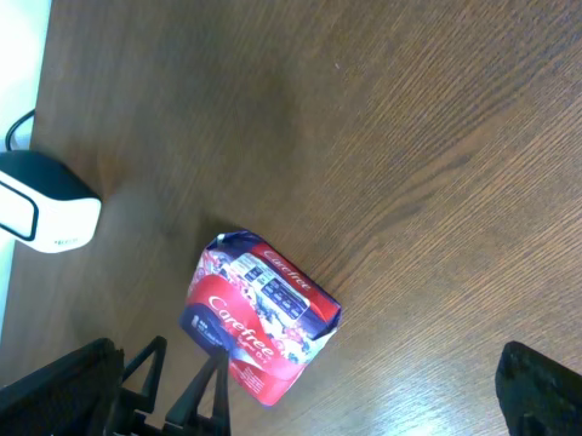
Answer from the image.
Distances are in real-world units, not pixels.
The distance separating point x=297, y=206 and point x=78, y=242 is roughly 32 cm.
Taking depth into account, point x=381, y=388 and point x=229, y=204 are 23 cm apart.
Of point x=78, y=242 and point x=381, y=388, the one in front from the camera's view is point x=381, y=388.
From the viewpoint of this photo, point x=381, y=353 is 35 cm away.
